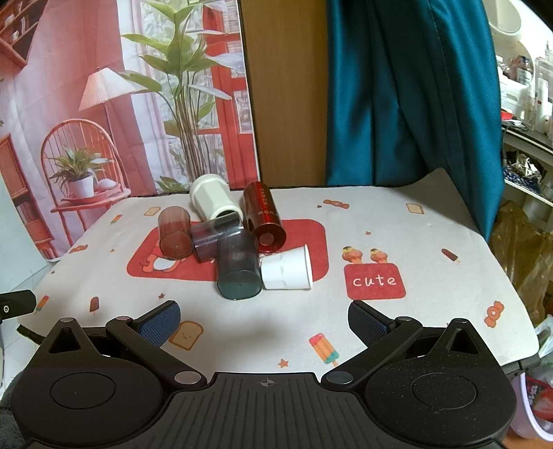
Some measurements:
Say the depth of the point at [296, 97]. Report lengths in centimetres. 60.0
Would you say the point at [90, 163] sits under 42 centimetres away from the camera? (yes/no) no
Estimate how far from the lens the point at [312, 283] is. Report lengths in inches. 15.2
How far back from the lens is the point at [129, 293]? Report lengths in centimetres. 39.7
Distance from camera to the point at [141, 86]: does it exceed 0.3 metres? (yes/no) yes
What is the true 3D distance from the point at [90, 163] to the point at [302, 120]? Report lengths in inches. 30.8
